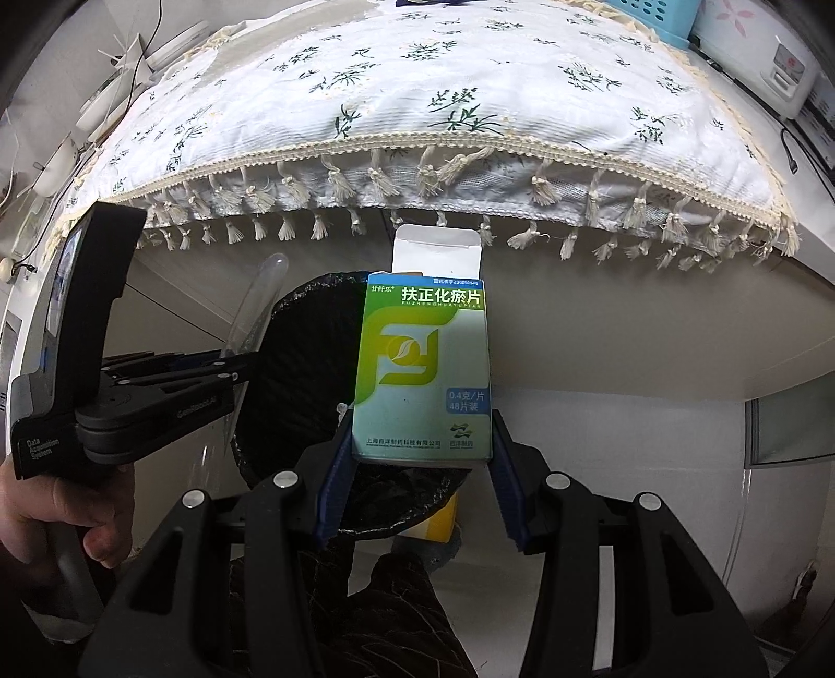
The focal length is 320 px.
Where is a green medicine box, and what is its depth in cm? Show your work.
Location: (423, 365)
Endpoints: (358, 368), (489, 373)
Size in pixels = sqrt((489 - 358)^2 + (373 - 368)^2) = 131 px
Actual size ≈ 4.7 cm
Depth = focal length * actual size / size in pixels = 320 * 4.7 / 131 = 11.5 cm
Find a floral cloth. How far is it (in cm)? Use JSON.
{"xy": [418, 105], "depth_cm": 12.9}
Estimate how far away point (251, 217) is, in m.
0.217
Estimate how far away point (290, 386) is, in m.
0.414
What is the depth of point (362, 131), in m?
0.139
